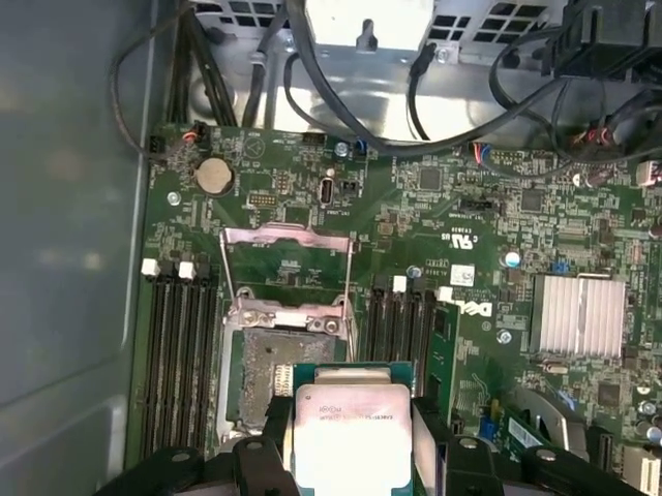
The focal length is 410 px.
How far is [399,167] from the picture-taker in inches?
9.23

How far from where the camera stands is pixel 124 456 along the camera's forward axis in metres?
0.237

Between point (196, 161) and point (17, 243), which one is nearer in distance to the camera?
point (17, 243)

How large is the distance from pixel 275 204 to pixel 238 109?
69 millimetres

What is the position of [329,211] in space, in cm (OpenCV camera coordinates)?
(0.1, -2.4, 23.5)

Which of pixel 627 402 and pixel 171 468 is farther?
pixel 627 402

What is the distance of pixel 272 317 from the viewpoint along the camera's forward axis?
22.7 centimetres

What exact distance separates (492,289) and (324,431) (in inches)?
5.20

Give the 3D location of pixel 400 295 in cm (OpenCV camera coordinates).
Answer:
(3.9, 2.3, 22.1)

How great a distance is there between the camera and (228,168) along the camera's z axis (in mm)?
231

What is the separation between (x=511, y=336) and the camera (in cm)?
22.8

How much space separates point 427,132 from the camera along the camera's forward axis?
246 mm

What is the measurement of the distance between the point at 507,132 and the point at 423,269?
0.097 m

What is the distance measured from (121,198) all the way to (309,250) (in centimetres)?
10.4

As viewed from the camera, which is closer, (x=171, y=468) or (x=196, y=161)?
(x=171, y=468)

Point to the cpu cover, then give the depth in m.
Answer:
[288,237], 0.234 m

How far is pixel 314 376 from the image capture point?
0.155 metres

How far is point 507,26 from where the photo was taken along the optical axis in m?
0.221
